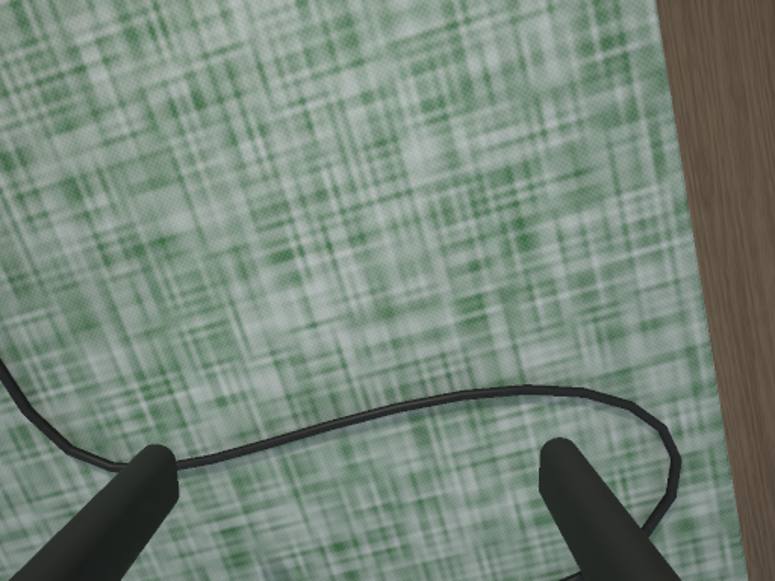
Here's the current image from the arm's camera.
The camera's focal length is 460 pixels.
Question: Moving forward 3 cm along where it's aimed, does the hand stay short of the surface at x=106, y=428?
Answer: Yep.

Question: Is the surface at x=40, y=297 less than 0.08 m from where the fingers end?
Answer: Nope.

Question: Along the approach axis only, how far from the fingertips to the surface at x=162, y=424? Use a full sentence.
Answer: Along where the gripper points, the separation between its tips and the surface at x=162, y=424 is 40 mm.

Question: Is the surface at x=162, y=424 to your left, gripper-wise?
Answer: Yep.

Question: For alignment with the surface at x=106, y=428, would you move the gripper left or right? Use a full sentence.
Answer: To line up with the surface at x=106, y=428, the gripper must shift left.

